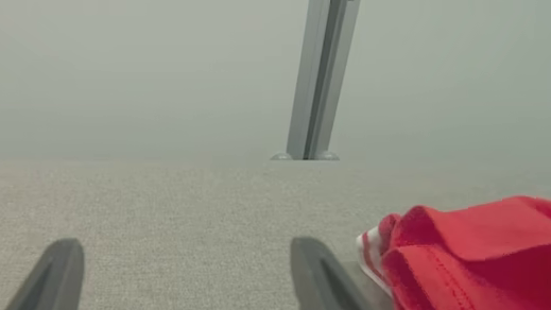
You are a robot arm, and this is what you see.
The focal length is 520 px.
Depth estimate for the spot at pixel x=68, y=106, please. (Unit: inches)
around 28.9 inches
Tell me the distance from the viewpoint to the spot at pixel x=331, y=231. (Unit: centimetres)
around 36.2 centimetres
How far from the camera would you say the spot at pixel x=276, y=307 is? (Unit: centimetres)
around 27.9 centimetres
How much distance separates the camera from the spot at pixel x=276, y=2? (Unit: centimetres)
around 74.4 centimetres
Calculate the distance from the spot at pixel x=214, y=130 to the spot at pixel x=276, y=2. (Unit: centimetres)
around 19.7 centimetres
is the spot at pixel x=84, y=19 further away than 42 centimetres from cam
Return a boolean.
true
